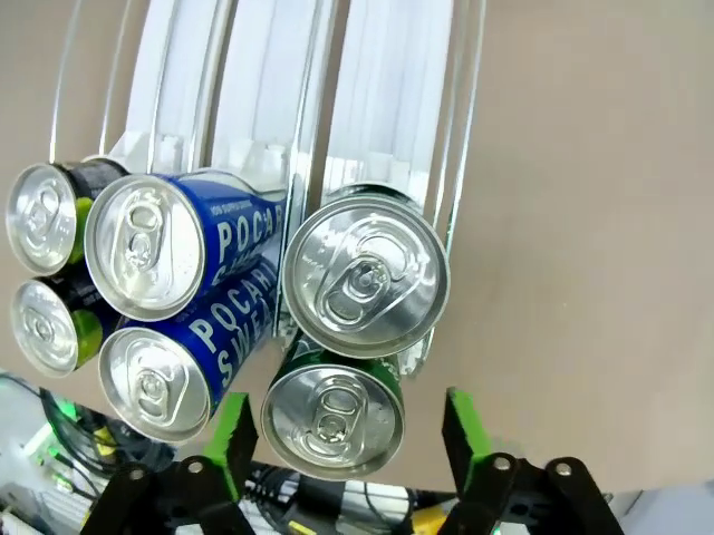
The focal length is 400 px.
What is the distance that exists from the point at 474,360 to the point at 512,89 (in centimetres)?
18.9

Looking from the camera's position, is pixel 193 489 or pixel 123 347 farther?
pixel 123 347

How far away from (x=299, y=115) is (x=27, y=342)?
0.679ft

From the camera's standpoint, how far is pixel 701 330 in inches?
10.52

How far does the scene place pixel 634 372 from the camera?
0.914 ft

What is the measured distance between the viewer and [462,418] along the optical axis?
0.394ft

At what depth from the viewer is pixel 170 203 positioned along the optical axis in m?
0.122

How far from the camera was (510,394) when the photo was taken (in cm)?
28.7

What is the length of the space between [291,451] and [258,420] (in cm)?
17.8

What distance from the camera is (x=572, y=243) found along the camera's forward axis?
256mm

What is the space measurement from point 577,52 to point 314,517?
22.20 inches

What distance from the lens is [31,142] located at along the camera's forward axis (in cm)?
25.4

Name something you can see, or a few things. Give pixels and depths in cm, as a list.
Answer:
- green can (330, 419): 13.6 cm

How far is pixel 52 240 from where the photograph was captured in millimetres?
143

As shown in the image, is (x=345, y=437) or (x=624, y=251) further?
(x=624, y=251)

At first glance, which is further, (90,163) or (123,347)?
(90,163)

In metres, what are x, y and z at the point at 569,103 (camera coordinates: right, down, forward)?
(0.143, -0.117, 0.232)

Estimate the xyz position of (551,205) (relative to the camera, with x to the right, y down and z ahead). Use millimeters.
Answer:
(131, -48, 250)
